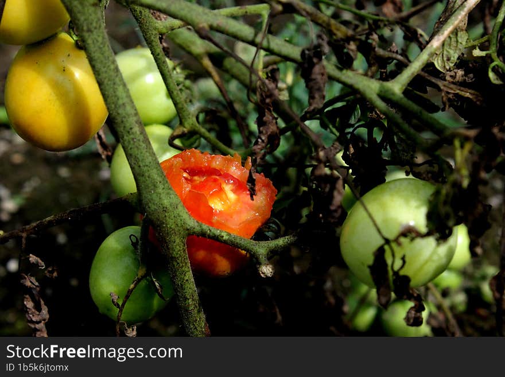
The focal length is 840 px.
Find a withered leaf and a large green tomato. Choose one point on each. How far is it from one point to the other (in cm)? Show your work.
Withered leaf: pixel (315, 72), depth ≈ 38.4 cm
Large green tomato: pixel (391, 224), depth ≈ 39.2 cm
Offset across the image ≈ 7.9 cm
Depth offset = 39.2 - 38.4 = 0.8 cm
Straight-line distance = √(offset across the image² + depth offset²) = √(7.9² + 0.8²) = 7.9 cm
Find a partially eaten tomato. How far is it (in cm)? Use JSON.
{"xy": [218, 205], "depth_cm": 44.6}
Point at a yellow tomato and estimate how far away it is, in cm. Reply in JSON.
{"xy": [53, 96], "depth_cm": 42.8}
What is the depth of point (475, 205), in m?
0.362
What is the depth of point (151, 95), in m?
0.555
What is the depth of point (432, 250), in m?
0.401
